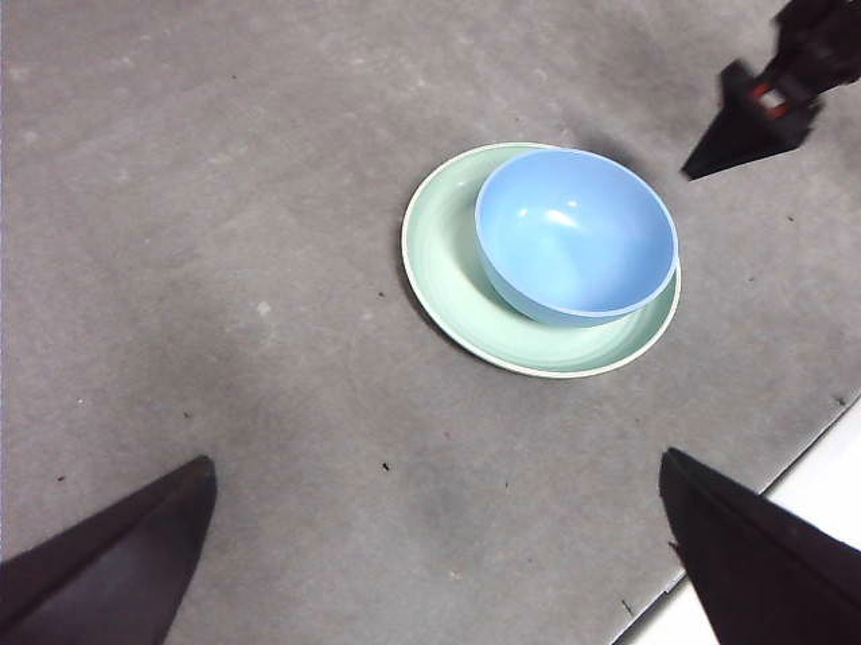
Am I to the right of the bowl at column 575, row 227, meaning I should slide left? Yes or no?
No.
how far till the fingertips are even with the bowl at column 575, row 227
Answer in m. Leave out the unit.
0.350
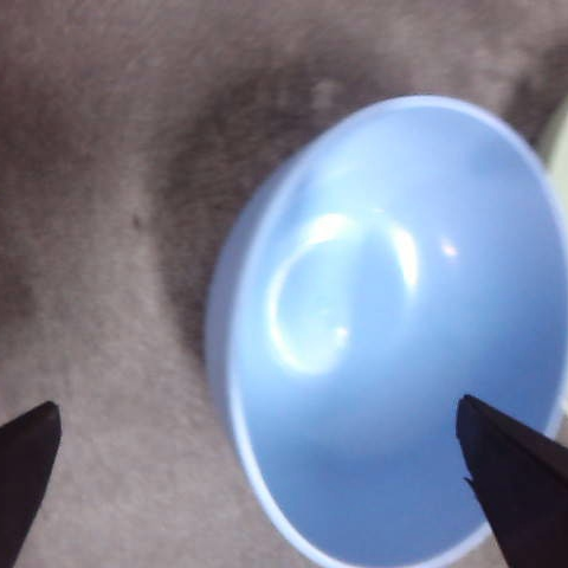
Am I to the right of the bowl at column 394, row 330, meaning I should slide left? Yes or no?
No.
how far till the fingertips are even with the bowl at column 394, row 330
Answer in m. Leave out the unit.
0.089
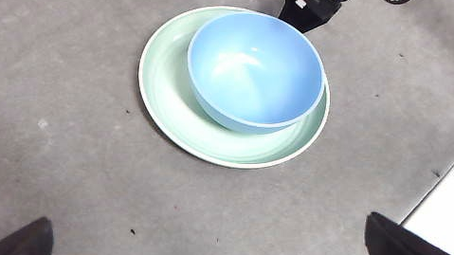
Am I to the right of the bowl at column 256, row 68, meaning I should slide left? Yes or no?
No.
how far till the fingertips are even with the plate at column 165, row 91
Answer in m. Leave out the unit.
0.319
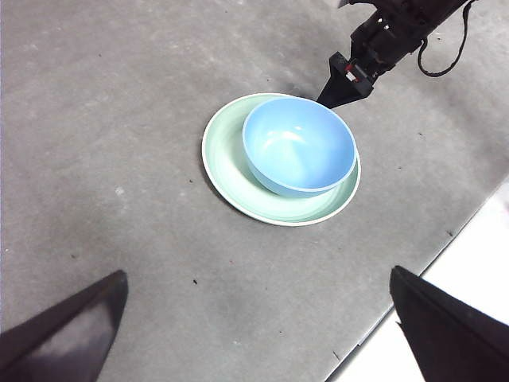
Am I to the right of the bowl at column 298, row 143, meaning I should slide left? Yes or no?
No.
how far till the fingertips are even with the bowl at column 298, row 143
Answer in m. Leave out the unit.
0.361
